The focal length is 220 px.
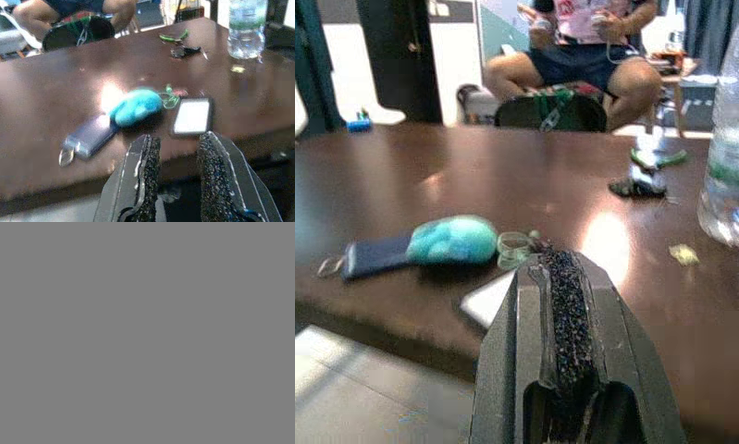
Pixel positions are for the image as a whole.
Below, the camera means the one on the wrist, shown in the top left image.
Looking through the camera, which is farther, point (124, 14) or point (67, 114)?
point (124, 14)

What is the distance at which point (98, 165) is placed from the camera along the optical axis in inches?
12.15

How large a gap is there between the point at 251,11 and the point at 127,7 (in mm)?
867

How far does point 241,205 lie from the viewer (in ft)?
0.202

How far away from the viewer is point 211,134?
0.095 m

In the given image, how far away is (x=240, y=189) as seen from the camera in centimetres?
6.5

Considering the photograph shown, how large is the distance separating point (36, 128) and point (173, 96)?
26.2 centimetres

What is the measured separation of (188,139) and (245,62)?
260 mm

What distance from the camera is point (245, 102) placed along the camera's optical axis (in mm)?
360

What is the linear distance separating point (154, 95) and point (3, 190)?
25.6cm

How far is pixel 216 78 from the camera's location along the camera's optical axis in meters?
0.439

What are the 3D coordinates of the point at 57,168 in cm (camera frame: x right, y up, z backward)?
(-13.1, -8.3, -32.1)

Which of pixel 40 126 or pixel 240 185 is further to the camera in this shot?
pixel 40 126

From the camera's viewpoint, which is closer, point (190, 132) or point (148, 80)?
point (190, 132)

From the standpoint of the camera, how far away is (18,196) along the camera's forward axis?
0.982 ft

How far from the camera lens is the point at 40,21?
1216 millimetres

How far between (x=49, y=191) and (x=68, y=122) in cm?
14.1

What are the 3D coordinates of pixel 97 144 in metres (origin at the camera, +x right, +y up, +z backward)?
(-0.077, -0.050, -0.337)

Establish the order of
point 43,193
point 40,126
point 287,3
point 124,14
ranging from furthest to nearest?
point 124,14, point 287,3, point 40,126, point 43,193

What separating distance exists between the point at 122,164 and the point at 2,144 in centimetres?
39.8

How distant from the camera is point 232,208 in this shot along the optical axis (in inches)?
2.50

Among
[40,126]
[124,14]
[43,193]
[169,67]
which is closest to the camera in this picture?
[43,193]

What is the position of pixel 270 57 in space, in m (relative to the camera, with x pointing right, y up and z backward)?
(0.262, 0.113, -0.460)
